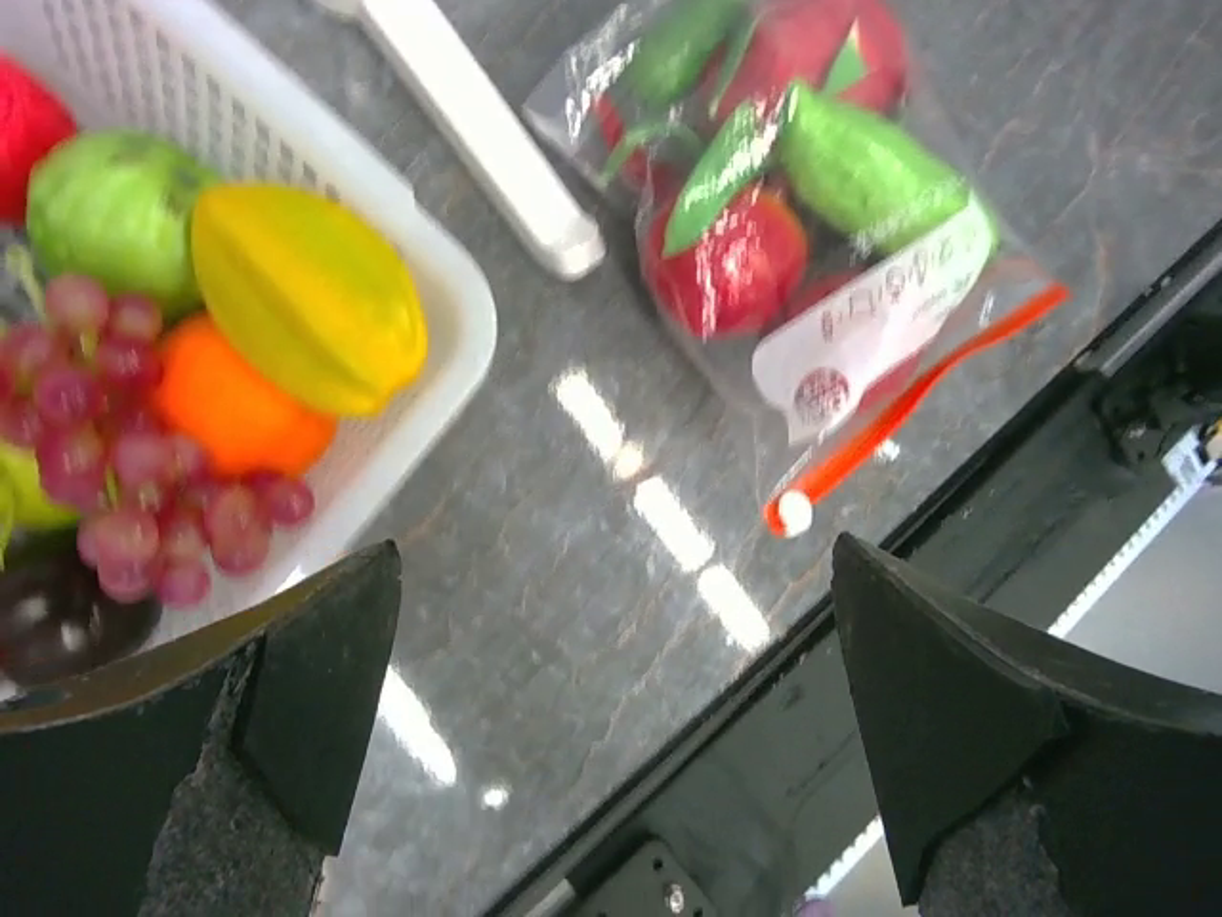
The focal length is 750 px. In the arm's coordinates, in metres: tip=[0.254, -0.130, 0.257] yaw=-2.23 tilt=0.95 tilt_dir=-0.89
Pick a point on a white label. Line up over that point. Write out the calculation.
White label: pixel (816, 363)
Where the gripper would land: (472, 512)
Gap right in the image ≈ 0.128 m
Gap up in the image ≈ 0.065 m
Image right, in the arm's axes = (cos(yaw), sin(yaw)) = (cos(-2.23), sin(-2.23)) = (-0.612, -0.790)
Image up, in the arm's axes = (-sin(yaw), cos(yaw)) = (0.790, -0.612)
Move = gap right × image right + gap up × image up = 0.128 × (-0.612, -0.790) + 0.065 × (0.790, -0.612) = (-0.027, -0.141) m
Target = tip + move = (0.254, -0.130) + (-0.027, -0.141) = (0.227, -0.271) m
Distance to move = √((-0.027)² + (-0.141)²) = 0.144 m
Lined up already (within 0.02 m)? 0.144 ≥ 0.02, so no
